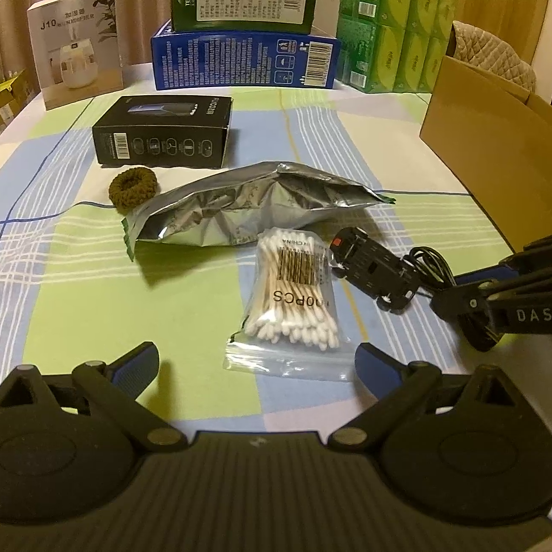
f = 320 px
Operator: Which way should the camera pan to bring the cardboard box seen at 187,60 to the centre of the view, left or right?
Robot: left
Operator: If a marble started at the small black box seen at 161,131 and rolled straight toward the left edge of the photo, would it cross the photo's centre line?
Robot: no
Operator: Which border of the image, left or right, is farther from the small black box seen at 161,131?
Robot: right
